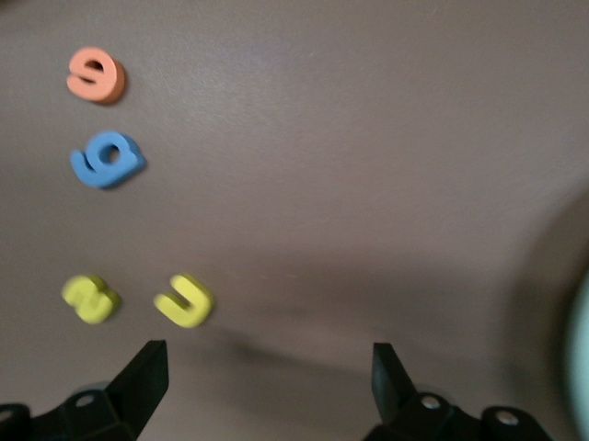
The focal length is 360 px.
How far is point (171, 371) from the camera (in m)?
0.202
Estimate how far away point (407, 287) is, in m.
0.193
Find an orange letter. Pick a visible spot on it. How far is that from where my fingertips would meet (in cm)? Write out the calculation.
Where the fingertips would meet: at (273, 351), depth ≈ 16.4 cm
Orange letter: at (97, 78), depth ≈ 18.1 cm
Ahead = object depth − fingertip depth = 18.1 − 16.4 = 1.7 cm
Right of the fingertips ≈ -9.2 cm
Down from the fingertips ≈ -13.3 cm
Distance = √(ahead² + right² + down²) = √(1.7² + (-9.2)² + (-13.3)²) = 16.3 cm
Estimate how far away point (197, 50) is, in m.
0.186
